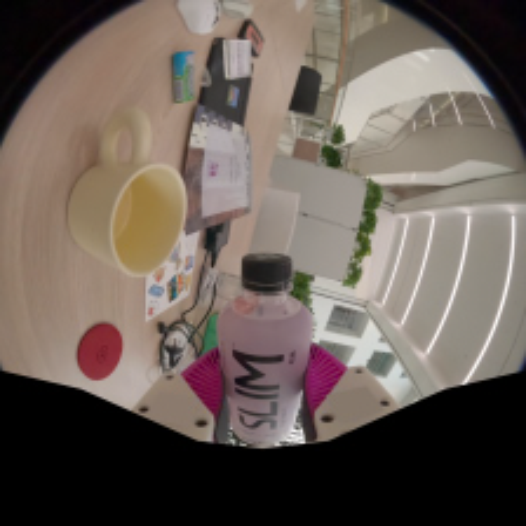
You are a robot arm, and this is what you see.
1. I need the width of the black cap near (268,273). (Unit: centimetres) A rough figure will do. Don't use digits.
two centimetres
2. Of the two, the pale yellow cup near (139,217) and the black cap near (268,273), which is closest to the camera?
the black cap
3. I'd like to know the distance between the green plant near (367,228) and the pale yellow cup near (139,217). (Unit: centimetres) A rough figure will do. Don't use digits.
three hundred six centimetres
4. How far away does the green plant near (367,228) sit from the point where this was shot in centimetres? A rough figure will do. Don't use digits.
two hundred seventy-three centimetres
